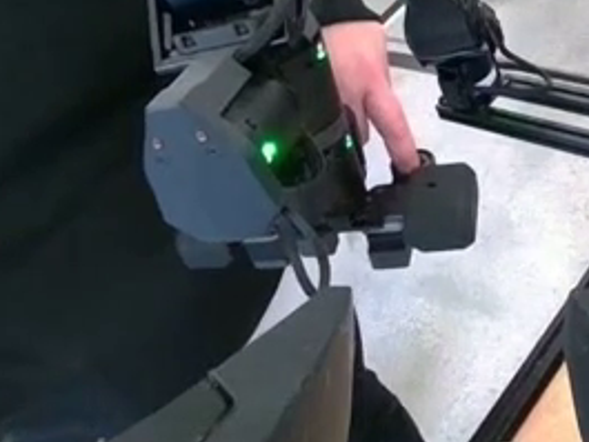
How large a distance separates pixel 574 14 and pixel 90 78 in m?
2.156

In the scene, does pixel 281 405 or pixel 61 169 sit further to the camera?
pixel 61 169

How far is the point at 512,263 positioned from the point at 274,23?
1.505 m

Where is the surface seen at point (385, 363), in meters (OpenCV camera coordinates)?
(0.213, 0.325, 1.652)

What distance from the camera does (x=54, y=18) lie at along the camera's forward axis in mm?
453

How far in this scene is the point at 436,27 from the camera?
71.5 centimetres

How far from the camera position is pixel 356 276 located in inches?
73.97

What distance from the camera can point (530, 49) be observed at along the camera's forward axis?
2.231 m

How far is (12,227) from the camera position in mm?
468

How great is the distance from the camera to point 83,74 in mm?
469

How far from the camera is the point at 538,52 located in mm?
2205

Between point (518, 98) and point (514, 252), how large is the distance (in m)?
0.990

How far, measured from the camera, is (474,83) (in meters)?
0.770

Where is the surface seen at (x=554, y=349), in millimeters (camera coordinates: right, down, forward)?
(212, 105, 567)

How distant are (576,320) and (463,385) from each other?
1.502 m

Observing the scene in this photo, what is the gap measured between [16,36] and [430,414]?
1268mm

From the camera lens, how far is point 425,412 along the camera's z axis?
152.0 cm

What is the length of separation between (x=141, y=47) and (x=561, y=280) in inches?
52.18

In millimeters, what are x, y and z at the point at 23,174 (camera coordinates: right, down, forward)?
(-162, -29, 466)
